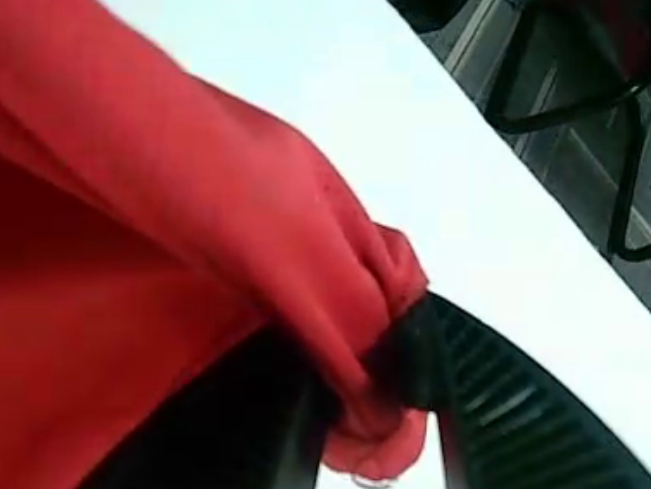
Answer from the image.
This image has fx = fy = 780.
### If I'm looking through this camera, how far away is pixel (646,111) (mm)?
That's 1925 millimetres.

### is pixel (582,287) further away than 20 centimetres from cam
Yes.

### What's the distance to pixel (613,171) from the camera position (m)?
1.838 metres or so.

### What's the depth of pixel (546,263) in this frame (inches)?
Somewhere near 16.4 inches.

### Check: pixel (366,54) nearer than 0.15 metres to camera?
No.

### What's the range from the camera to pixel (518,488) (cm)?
Looks like 8.9 centimetres.

